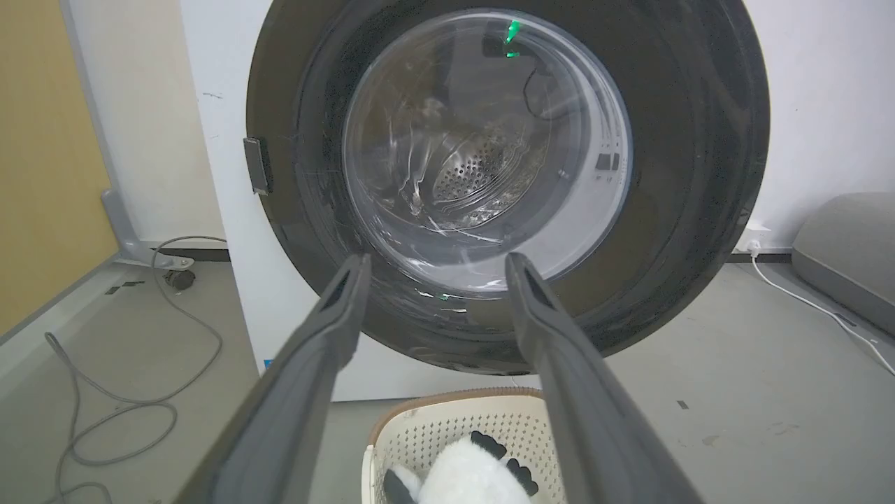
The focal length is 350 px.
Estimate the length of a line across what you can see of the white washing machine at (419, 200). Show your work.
Actual size ~ 56.3 cm
Endpoints: (219, 200), (754, 200)
Size in pixels = 754 - 219 = 535 px
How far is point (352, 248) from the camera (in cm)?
44.8
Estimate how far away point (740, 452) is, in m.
0.62
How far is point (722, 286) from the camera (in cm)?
110.2
